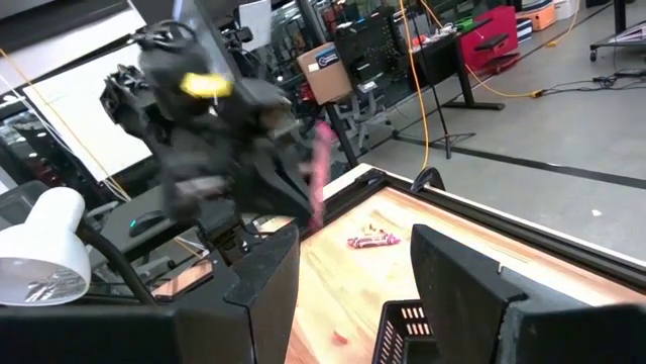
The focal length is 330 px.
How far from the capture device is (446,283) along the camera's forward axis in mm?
80

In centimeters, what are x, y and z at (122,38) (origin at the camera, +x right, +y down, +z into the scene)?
(-180.2, -124.3, 281.6)

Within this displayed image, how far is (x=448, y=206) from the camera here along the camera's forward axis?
0.589 m

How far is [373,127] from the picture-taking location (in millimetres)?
3804

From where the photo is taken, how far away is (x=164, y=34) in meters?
0.316

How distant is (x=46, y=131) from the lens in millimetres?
2822

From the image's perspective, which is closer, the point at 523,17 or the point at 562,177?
the point at 562,177

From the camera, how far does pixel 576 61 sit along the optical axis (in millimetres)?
3193

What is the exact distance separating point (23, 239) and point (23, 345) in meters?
0.478

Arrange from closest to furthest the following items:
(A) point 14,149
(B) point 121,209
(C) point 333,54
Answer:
(B) point 121,209 → (C) point 333,54 → (A) point 14,149

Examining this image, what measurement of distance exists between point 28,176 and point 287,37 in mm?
2688

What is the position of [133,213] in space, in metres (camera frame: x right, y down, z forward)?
(-0.724, 0.119, 1.200)

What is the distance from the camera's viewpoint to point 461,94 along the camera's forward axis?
12.175 ft

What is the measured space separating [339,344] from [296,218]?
24.1 cm

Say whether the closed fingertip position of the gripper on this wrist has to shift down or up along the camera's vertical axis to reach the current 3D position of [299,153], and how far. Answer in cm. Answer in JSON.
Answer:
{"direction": "up", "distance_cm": 4.8}

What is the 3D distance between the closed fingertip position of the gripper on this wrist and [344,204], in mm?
638

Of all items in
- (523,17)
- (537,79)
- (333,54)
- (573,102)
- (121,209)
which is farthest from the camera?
(523,17)

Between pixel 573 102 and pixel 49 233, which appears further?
pixel 573 102

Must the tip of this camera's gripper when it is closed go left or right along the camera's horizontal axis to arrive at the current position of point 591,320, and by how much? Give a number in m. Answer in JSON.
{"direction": "right", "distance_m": 0.024}

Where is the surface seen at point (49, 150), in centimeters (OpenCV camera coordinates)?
(-248.3, -28.0, 286.7)

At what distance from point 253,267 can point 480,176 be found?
7.754 feet

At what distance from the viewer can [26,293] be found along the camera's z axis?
1.413 feet

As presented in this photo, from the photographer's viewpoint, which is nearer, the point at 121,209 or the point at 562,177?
the point at 121,209

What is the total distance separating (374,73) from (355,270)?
2.049 metres

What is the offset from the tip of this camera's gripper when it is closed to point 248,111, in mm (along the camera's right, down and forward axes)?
(-85, -84, 194)

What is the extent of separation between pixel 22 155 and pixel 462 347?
385.6 centimetres

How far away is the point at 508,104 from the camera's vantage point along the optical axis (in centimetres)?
300.4
